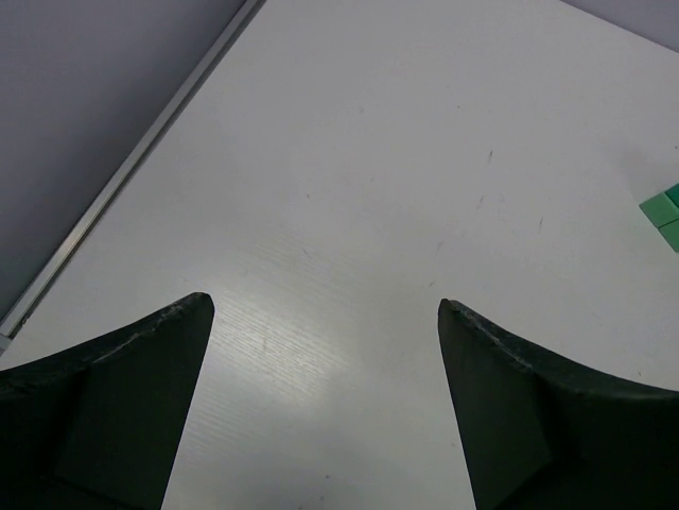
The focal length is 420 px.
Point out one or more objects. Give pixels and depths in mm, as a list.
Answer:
- green blocks [665, 216]: 413 mm

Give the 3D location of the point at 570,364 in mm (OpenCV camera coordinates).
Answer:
(48, 22, 86)

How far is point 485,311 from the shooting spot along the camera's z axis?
37.5cm

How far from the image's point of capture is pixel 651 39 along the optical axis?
1.734 ft

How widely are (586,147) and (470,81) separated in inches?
5.68

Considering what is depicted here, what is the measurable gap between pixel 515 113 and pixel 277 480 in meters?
0.43

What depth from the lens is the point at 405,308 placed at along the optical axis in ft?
1.21

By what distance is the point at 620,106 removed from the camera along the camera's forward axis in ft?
1.55

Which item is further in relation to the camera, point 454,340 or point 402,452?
point 402,452

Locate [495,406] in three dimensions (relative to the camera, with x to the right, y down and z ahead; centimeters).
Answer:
(3.5, 3.3, 9.4)

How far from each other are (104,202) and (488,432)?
37.9cm

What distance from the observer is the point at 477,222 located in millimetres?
403

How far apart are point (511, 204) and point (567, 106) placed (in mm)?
151

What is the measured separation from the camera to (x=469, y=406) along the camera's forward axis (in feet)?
0.37

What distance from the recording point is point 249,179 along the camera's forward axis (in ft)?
1.28

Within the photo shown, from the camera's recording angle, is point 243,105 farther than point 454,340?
Yes

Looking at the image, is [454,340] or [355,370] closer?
[454,340]

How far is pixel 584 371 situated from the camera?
0.08 metres
